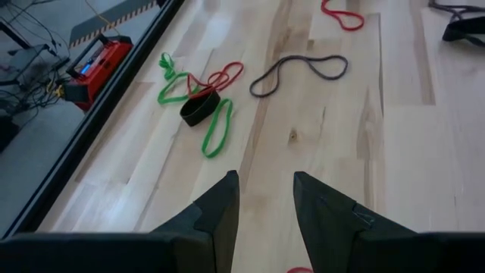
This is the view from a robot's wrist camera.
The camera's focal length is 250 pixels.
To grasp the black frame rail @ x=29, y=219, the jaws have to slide left.
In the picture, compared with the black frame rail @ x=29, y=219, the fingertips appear higher.
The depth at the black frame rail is 27.9 cm.
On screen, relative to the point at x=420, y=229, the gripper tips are higher.
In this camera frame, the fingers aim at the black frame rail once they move down.
